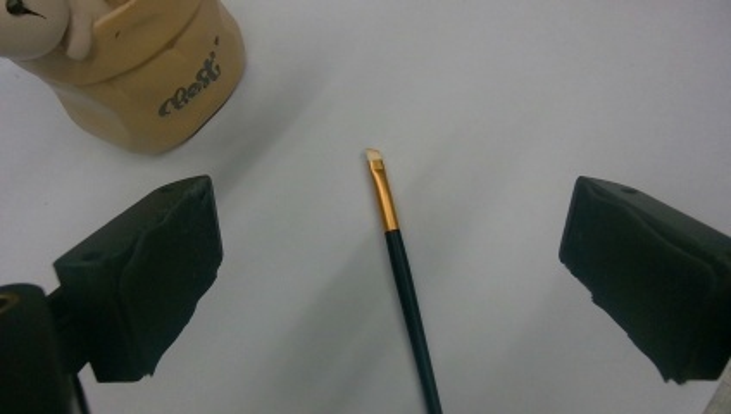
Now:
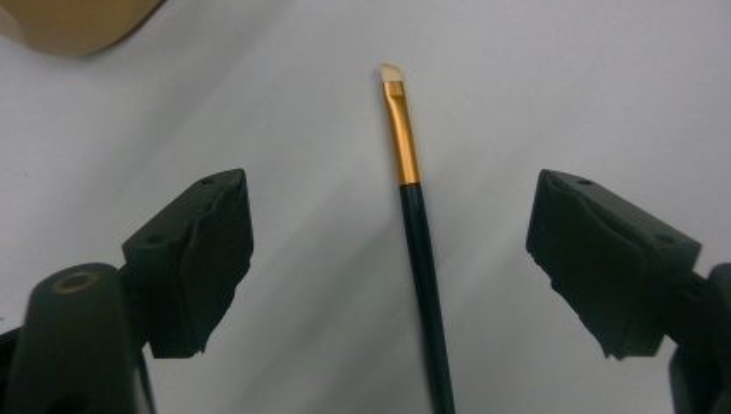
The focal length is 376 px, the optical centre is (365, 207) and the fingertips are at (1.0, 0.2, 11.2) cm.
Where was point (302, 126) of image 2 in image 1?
[311, 194]
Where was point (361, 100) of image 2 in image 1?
[354, 174]
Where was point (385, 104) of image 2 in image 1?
[370, 175]
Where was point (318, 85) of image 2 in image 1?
[322, 165]
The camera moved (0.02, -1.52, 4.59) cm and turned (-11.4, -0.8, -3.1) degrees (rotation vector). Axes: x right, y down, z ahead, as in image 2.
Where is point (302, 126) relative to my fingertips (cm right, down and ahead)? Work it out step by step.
Match in image 1: (311, 194)
Lens distortion: small
With the camera's turn undone = (311, 194) rotated by (11.4, 0.8, 3.1) degrees = (318, 115)
Parallax in x = 318 − 302 = 16 px
Pixels from centre = 318 − 365 = -47 px
Depth = (focal length × move right − pixels from centre × move ahead) / parallax = (376 × 0.02 − (-47) × 4.59) / 16 = (7.52 − (-215.73)) / 16 = 223.25 / 16 = 14.0 cm
Right of the camera = (x − centre x) × depth / focal length = (302 − 365) × 14.0 / 376 = -2.3 cm
Down from the camera = (y − centre y) × depth / focal length = (126 − 207) × 14.0 / 376 = -3.0 cm
From the fingertips = (right, down, depth) − fingertips = (-2.3, -3.0, 14.0) − (1.0, 0.2, 11.2) = (-3.3, -3.2, 2.8) cm
Between the fingers? no
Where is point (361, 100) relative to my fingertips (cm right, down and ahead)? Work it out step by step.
Match in image 1: (354, 174)
Lens distortion: small
With the camera's turn undone = (354, 174) rotated by (11.4, 0.8, 3.1) degrees = (363, 96)
Parallax in y = 96 − 100 = -4 px, too small to triangulate
Depth ≈ 13.2 cm
Right of the camera = (x − centre x) × depth / focal length = (361 − 365) × 13.2 / 376 = -0.1 cm
Down from the camera = (y − centre y) × depth / focal length = (100 − 207) × 13.2 / 376 = -3.8 cm
From the fingertips = (right, down, depth) − fingertips = (-0.1, -3.8, 13.2) − (1.0, 0.2, 11.2) = (-1.1, -4.0, 2.0) cm
Between the fingers? no
